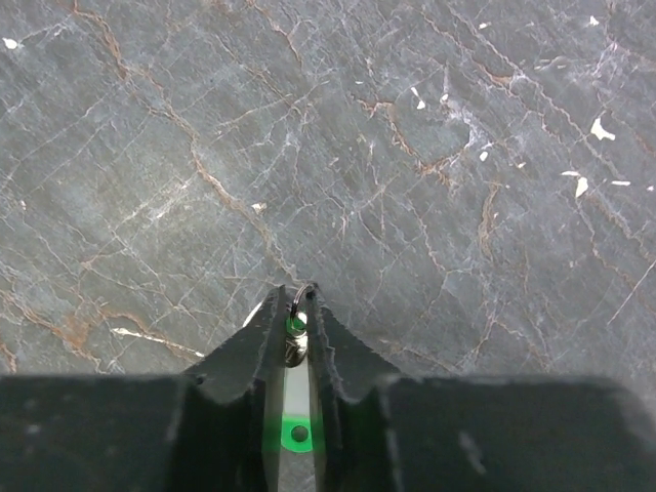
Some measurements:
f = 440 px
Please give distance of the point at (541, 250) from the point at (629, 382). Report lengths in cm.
6.2 cm
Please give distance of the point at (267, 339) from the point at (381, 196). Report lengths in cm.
8.8 cm
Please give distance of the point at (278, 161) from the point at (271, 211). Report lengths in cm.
1.9 cm
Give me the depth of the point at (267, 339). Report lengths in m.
0.097 m
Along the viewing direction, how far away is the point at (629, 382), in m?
0.179 m
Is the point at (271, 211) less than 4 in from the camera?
No
